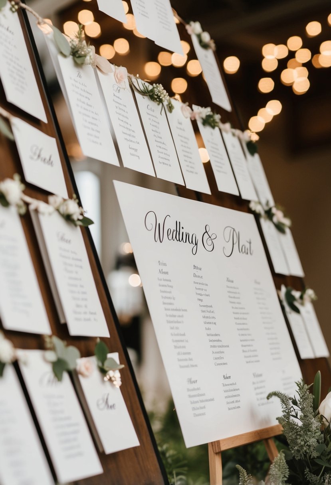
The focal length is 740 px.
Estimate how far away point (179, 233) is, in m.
1.62
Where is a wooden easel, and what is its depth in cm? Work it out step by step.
Location: (240, 442)
Edges: (209, 463), (282, 428)
Apparent span = sqrt((282 - 209)^2 + (463 - 428)^2) = 81 px
True span ≈ 17.1 cm
Distance from the camera = focal length * true span / apparent span = 740 * 17.1 / 81 = 156.2 cm
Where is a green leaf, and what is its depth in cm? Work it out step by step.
Location: (316, 391)
Edges: (315, 411), (318, 370)
Apparent span = sqrt((318 - 315)^2 + (411 - 370)^2) = 41 px
True span ≈ 8.9 cm
Distance from the camera = focal length * true span / apparent span = 740 * 8.9 / 41 = 160.6 cm
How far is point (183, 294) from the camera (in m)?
1.57
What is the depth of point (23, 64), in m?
1.39
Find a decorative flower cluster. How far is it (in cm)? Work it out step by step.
Location: (201, 35)
Edges: (189, 22), (214, 50)
Apparent span = sqrt((214 - 189)^2 + (50 - 22)^2) = 38 px
True span ≈ 10.1 cm
Distance from the camera = focal length * true span / apparent span = 740 * 10.1 / 38 = 196.7 cm
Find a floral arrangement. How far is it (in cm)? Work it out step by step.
Location: (60, 355)
Edges: (47, 335), (68, 370)
Apparent span = sqrt((68 - 47)^2 + (370 - 335)^2) = 41 px
True span ≈ 7.1 cm
Distance from the camera = focal length * true span / apparent span = 740 * 7.1 / 41 = 128.1 cm
